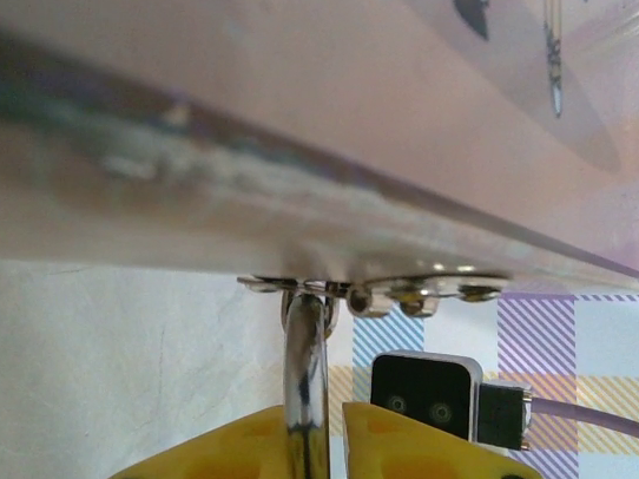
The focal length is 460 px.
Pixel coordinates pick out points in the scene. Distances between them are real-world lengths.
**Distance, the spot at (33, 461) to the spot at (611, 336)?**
59.1 centimetres

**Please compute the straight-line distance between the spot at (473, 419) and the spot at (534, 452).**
45.4 centimetres

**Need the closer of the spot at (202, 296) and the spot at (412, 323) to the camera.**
The spot at (202, 296)

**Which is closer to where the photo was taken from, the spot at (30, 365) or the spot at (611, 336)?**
The spot at (30, 365)

